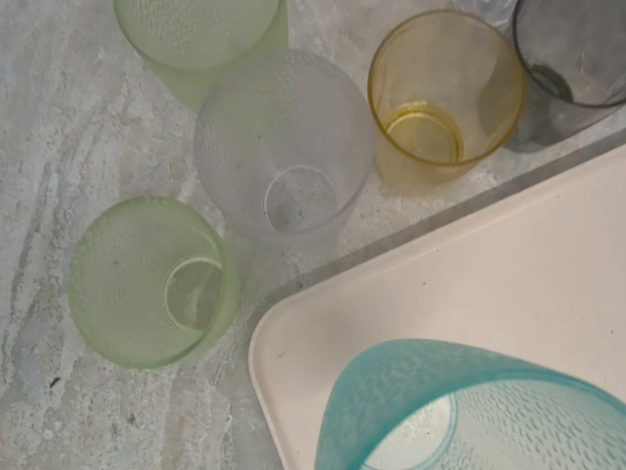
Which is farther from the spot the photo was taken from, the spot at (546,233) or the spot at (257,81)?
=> spot at (546,233)
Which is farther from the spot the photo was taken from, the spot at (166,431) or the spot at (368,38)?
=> spot at (368,38)
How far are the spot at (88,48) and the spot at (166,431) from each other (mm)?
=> 243
